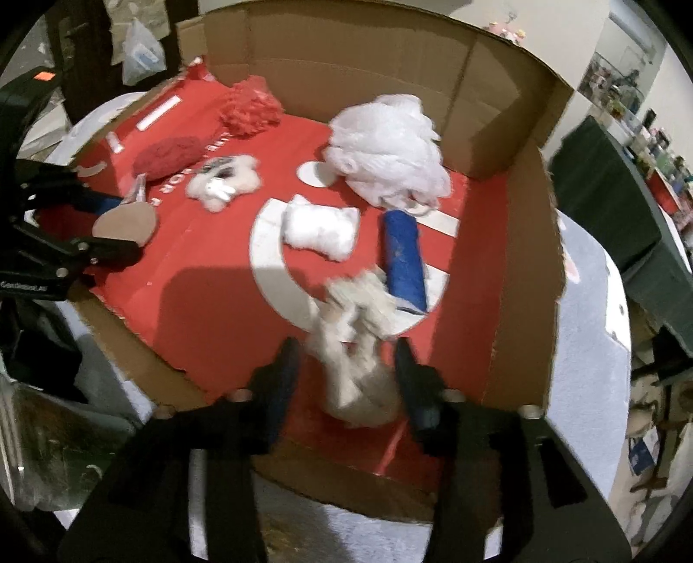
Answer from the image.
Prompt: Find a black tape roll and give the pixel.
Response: This photo doesn't show any black tape roll.

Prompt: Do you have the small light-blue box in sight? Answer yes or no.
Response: no

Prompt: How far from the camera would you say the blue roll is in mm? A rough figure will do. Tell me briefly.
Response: Somewhere near 153 mm.

